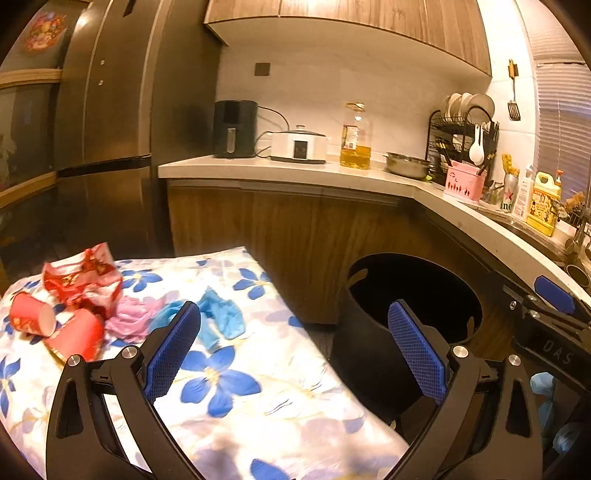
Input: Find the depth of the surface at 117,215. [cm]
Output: It's roughly 71.7 centimetres from the lens.
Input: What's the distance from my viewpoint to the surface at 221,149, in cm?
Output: Roughly 99.6 centimetres from the viewpoint.
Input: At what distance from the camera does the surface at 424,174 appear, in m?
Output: About 1.033 metres.
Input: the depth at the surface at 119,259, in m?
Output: 0.797 metres, roughly.
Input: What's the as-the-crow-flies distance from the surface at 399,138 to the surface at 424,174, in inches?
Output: 12.2 inches or so.
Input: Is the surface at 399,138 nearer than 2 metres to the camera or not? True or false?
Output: true
